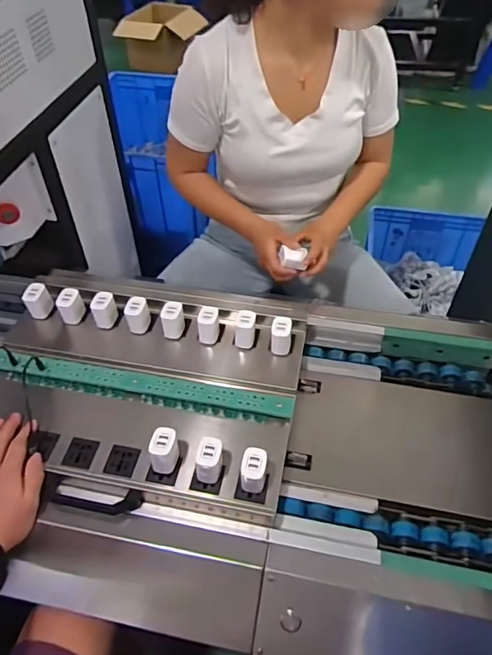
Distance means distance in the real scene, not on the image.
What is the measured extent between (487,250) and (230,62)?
2.040 feet

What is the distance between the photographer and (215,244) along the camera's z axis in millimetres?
1100

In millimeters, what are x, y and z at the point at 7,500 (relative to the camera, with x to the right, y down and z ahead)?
(-293, 212, 596)

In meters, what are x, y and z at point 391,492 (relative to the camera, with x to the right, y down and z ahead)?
(0.238, 0.270, 0.796)

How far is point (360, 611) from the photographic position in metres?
0.876

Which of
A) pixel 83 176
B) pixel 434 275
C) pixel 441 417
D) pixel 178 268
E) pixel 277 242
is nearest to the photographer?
pixel 441 417

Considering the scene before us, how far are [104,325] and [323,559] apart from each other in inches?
19.02

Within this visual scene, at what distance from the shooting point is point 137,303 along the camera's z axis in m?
0.779

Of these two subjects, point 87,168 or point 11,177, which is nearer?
point 11,177

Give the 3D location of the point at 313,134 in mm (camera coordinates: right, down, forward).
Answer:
(120, -346, 868)

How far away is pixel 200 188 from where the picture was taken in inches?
36.23

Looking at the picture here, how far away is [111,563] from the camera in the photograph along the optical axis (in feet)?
2.290

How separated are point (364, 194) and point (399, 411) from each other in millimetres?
443

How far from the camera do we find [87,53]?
0.941 m

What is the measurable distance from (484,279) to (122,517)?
819mm

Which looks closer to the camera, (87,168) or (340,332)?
(340,332)

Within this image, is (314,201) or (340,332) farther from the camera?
(314,201)

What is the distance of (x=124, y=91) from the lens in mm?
1536

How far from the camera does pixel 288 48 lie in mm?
780

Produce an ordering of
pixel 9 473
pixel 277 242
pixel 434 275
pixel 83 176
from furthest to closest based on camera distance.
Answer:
1. pixel 434 275
2. pixel 83 176
3. pixel 277 242
4. pixel 9 473

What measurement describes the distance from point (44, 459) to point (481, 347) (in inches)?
28.02

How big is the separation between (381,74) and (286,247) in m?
0.345

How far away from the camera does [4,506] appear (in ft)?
1.940
